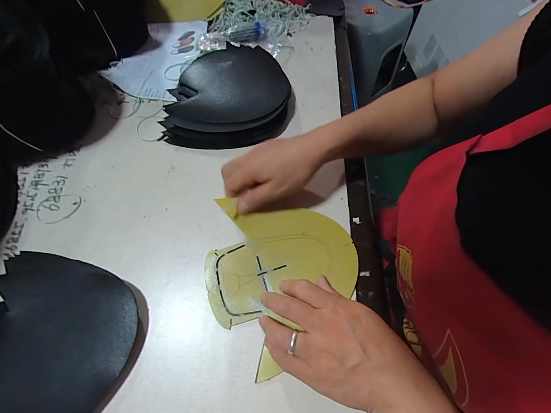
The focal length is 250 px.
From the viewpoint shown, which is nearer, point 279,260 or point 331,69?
point 279,260

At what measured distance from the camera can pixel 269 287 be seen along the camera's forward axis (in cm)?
28.8

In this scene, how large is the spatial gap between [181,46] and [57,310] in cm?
48.2

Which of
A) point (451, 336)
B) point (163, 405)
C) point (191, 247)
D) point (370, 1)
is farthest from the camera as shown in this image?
point (370, 1)

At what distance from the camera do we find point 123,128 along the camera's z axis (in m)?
0.41

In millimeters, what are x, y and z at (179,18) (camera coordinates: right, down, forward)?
(-205, -403, 531)

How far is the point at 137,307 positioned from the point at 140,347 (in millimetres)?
42

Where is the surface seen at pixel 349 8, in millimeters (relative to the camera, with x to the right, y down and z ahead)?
(306, -822, 1028)

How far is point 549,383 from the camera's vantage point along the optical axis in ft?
0.40

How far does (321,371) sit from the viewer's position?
0.712 feet

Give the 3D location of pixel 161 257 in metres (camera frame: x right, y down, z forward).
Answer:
(-0.143, 0.064, 0.309)

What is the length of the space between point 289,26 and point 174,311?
1.810 feet

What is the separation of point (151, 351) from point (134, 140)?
0.30 metres

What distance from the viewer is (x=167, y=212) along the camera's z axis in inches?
13.29

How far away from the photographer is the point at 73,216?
1.100 ft

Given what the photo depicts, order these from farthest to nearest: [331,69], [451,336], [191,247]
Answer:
[331,69]
[191,247]
[451,336]

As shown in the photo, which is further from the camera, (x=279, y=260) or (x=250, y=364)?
(x=279, y=260)

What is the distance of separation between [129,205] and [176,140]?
12.0cm

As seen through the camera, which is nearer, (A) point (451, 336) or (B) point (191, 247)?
(A) point (451, 336)

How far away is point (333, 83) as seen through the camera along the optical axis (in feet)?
1.43

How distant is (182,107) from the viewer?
387 millimetres

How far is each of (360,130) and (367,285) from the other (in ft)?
0.61

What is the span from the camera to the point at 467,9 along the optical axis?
3.314 feet
